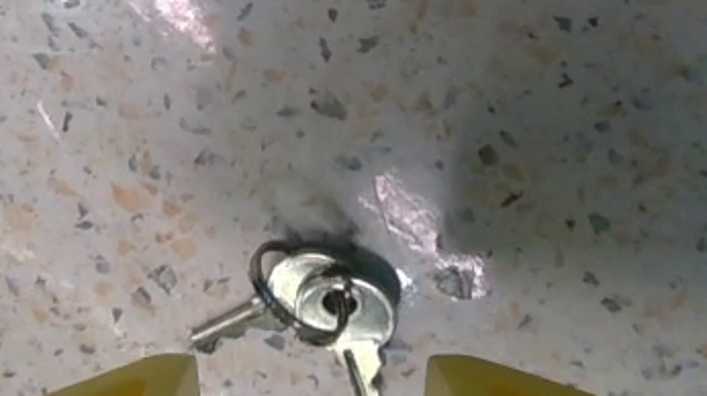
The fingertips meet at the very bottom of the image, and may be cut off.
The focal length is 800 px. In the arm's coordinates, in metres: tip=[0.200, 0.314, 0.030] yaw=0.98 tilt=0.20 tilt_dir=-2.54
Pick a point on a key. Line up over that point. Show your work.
Key: at (362, 370)
Going straight down, the gripper lands at: (334, 298)
Gap right in the image ≈ 0.003 m
Gap up in the image ≈ -0.012 m
Image right, in the arm's axes = (cos(yaw), sin(yaw)) = (cos(0.98), sin(0.98)) = (0.557, 0.830)
Image up, in the arm's axes = (-sin(yaw), cos(yaw)) = (-0.830, 0.557)
Move = gap right × image right + gap up × image up = 0.003 × (0.557, 0.830) + (-0.012) × (-0.830, 0.557) = (0.012, -0.004) m
Goal = tip + move = (0.200, 0.314) + (0.012, -0.004) = (0.212, 0.310) m
Length of the move = √(0.012² + (-0.004)²) = 0.013 m
Lined up before the move (within 0.02 m)? 0.013 < 0.02, so yes
